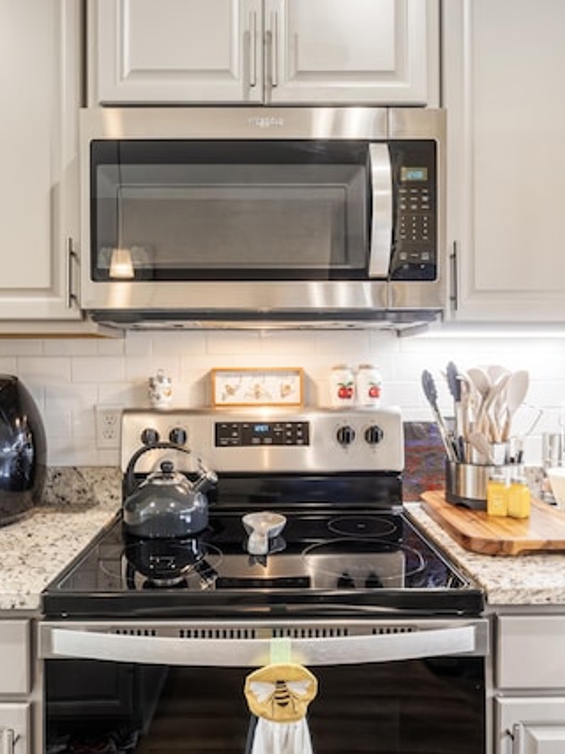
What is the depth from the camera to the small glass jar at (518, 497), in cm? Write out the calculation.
Opposite edges: (518, 480), (518, 519)
Real span parallel to the image plane ≈ 8.7 cm
Apparent span = 519 - 480 = 39 px
Focal length ≈ 610 px
Distance = focal length * real span / apparent span = 610 * 8.7 / 39 = 136.1 cm
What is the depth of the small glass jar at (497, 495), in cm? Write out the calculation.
Opposite edges: (496, 478), (496, 517)
Real span parallel to the image plane ≈ 8.7 cm
Apparent span = 517 - 478 = 39 px
Distance = focal length * real span / apparent span = 610 * 8.7 / 39 = 136.1 cm
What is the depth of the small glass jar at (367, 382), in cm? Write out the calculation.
Opposite edges: (369, 363), (369, 406)
Real span parallel to the image plane ≈ 11.7 cm
Apparent span = 406 - 363 = 43 px
Distance = focal length * real span / apparent span = 610 * 11.7 / 43 = 166.0 cm
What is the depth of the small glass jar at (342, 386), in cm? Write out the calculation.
Opposite edges: (342, 365), (342, 407)
Real span parallel to the image plane ≈ 11.4 cm
Apparent span = 407 - 365 = 42 px
Distance = focal length * real span / apparent span = 610 * 11.4 / 42 = 165.6 cm
